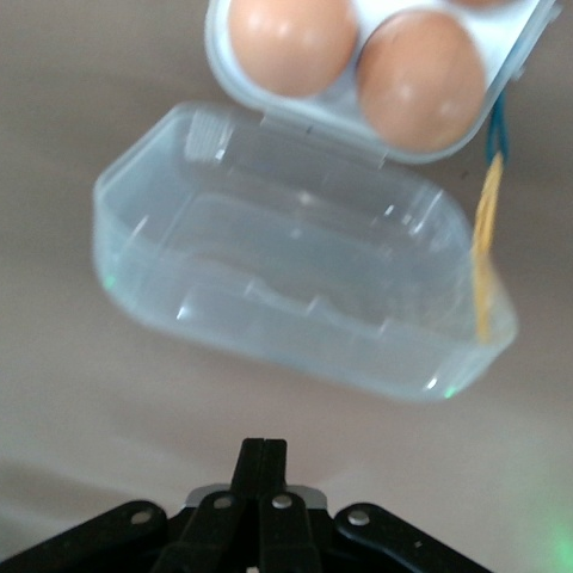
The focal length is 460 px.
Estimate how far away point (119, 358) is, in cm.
31.5
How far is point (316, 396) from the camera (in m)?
0.33
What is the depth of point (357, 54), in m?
0.15
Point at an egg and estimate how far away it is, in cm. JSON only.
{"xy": [293, 44], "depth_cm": 13.7}
